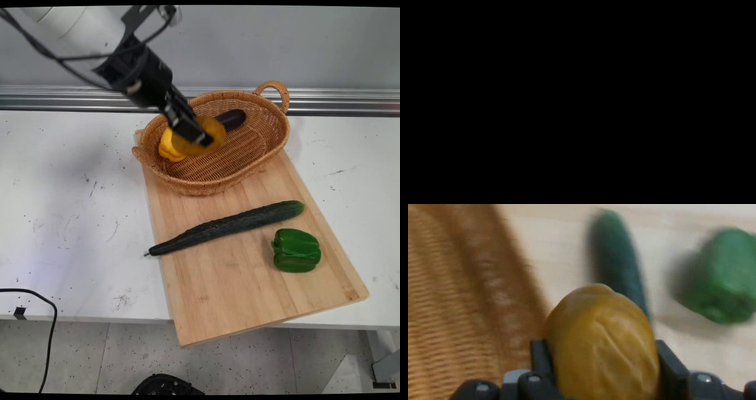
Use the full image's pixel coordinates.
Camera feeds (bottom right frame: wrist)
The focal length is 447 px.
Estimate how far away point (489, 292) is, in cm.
40.9
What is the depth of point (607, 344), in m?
0.156
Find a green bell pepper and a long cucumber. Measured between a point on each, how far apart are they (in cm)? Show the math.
Green bell pepper: pixel (724, 275), depth ≈ 38.2 cm
Long cucumber: pixel (615, 260), depth ≈ 41.7 cm
Difference across the image ≈ 8.5 cm
Depth difference = 41.7 − 38.2 = 3.5 cm
Total distance = √(difference across the image² + depth difference²) = √(8.5² + 3.5²) = 9.2 cm
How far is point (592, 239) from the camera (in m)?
0.451
